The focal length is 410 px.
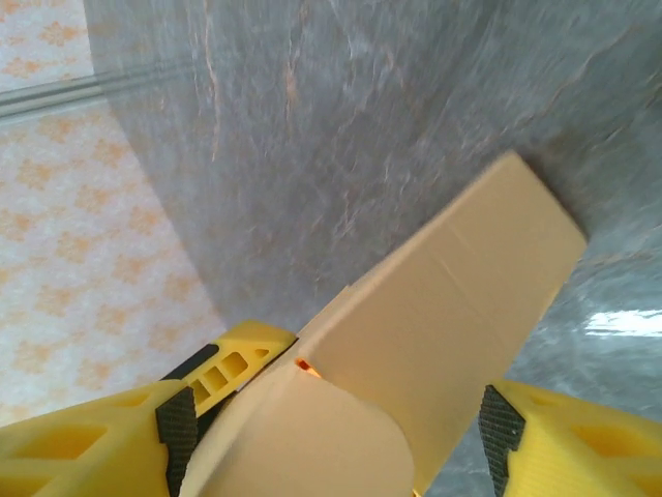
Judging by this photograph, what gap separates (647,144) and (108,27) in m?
0.59

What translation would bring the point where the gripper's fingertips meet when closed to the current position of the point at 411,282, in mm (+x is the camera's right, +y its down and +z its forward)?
(20, -25, 17)

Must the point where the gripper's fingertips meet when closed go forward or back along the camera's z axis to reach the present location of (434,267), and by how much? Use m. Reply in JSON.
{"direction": "forward", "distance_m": 0.021}

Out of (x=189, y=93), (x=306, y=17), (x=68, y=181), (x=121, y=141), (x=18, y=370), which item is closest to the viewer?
(x=306, y=17)

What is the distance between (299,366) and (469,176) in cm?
10.8

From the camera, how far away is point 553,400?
0.255ft

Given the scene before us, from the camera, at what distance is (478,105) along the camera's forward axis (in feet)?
0.48

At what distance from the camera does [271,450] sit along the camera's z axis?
0.09 m

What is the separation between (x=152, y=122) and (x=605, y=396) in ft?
1.80

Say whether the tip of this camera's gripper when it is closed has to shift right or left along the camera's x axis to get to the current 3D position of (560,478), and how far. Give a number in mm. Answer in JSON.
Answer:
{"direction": "right", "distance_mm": 34}

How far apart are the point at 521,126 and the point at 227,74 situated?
230 millimetres

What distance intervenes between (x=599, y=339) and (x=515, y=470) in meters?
0.10

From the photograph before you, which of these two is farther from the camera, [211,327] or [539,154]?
[211,327]

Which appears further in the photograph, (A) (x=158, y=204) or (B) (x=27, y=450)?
(A) (x=158, y=204)

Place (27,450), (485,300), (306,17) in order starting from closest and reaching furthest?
(27,450)
(485,300)
(306,17)

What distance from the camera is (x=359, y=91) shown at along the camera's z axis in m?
0.19

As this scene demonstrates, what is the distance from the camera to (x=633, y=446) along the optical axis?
6.6 centimetres

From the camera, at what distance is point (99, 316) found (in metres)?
0.69

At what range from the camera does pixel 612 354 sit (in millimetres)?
145

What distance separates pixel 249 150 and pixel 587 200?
0.815 feet

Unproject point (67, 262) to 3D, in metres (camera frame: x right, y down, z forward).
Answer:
(-0.458, 0.030, 0.687)

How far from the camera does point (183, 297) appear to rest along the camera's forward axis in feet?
2.47

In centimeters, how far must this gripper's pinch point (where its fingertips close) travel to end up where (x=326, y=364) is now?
0.8

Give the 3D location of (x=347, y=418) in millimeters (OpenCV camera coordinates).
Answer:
(3, 40, 92)

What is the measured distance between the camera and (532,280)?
4.90 inches

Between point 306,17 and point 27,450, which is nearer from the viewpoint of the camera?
point 27,450

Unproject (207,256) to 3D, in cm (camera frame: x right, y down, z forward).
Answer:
(-18.7, 1.6, 59.2)
